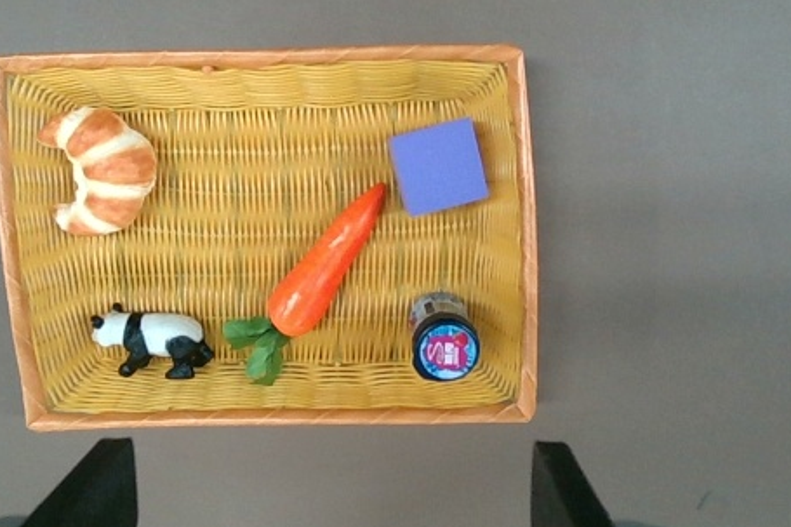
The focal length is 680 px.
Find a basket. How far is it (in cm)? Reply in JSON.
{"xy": [268, 140], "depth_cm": 55.0}
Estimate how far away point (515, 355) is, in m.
0.52
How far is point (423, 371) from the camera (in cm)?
48.7
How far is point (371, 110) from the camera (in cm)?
54.4
